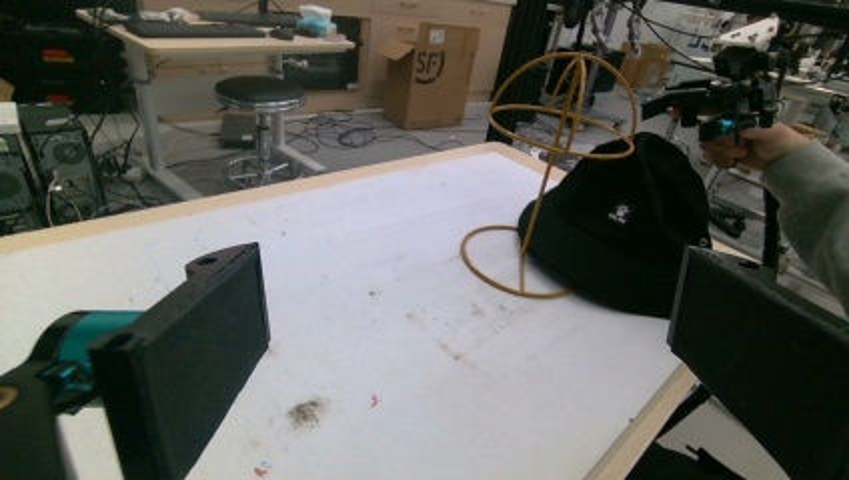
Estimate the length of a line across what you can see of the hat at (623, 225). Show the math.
Physical span ≈ 22.6 cm
Edge pixels: (582, 294), (673, 144)
Span in the image = √((673 - 582)² + (294 - 144)²) = 175 px
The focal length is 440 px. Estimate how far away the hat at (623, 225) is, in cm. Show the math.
Depth = focal length × physical span / span in the image = 440 × 22.6 / 175 = 56.8 cm
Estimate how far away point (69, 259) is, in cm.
44.7
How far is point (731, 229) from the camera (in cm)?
232.5
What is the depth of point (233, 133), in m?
2.271
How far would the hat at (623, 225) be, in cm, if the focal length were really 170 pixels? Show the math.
Depth = focal length × physical span / span in the image = 170 × 22.6 / 175 = 22.0 cm
